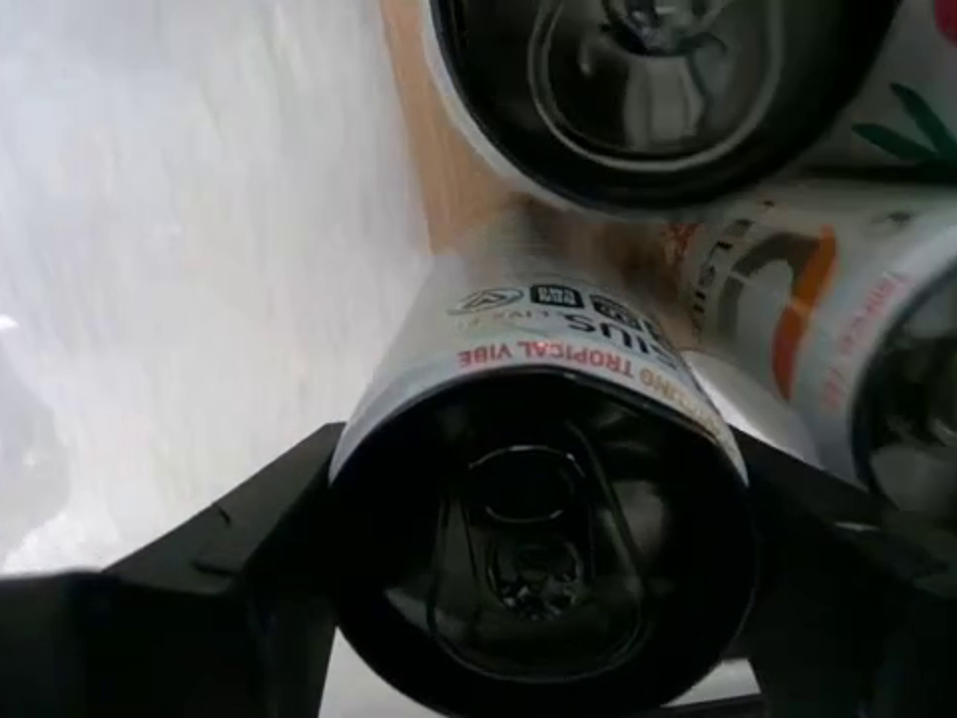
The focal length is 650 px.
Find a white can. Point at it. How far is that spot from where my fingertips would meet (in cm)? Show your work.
Where the fingertips would meet: pixel (525, 470), depth ≈ 10.9 cm
White can: pixel (541, 479), depth ≈ 8.6 cm
Forward = object depth - fingertip depth = 8.6 - 10.9 = -2.3 cm
Right of the fingertips ≈ 0.0 cm
Down from the fingertips ≈ -0.3 cm
Total distance = √(forward² + right² + down²) = √((-2.3)² + 0.0² + (-0.3)²) = 2.3 cm
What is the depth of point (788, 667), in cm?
8.8
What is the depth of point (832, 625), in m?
0.08
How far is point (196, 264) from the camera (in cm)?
27.7
